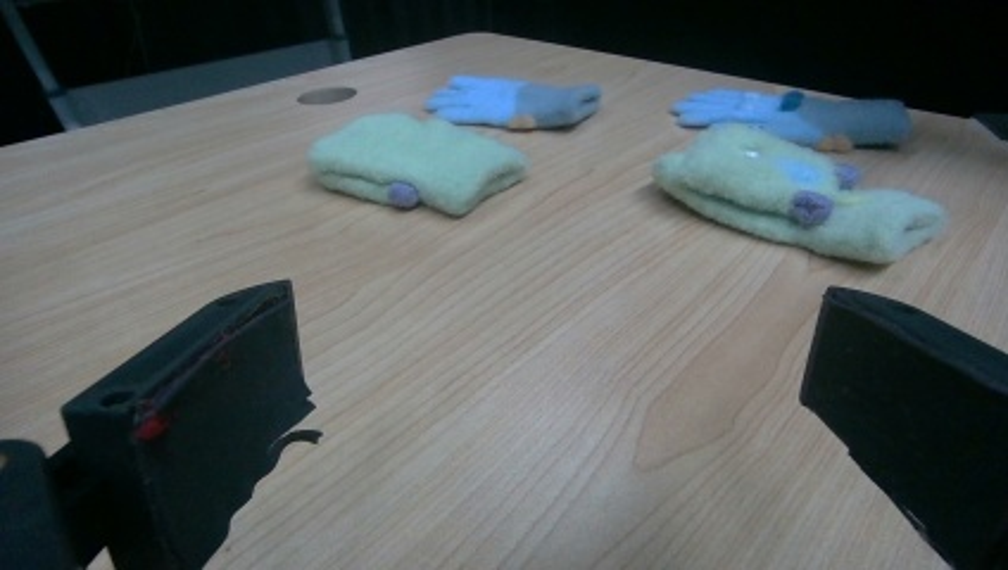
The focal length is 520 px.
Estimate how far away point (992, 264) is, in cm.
21.4
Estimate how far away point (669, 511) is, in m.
0.133
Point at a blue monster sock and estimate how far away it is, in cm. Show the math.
Pixel: (509, 103)
Edge pixels: (429, 98), (595, 109)
Apparent size = sqrt((595 - 429)**2 + (109 - 98)**2) = 166 px
Real size ~ 12.8 cm
Distance = focal length * real size / apparent size = 520 * 12.8 / 166 = 40.1 cm
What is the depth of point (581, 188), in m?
0.280
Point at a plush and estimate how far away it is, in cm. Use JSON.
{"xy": [750, 179], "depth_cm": 23.1}
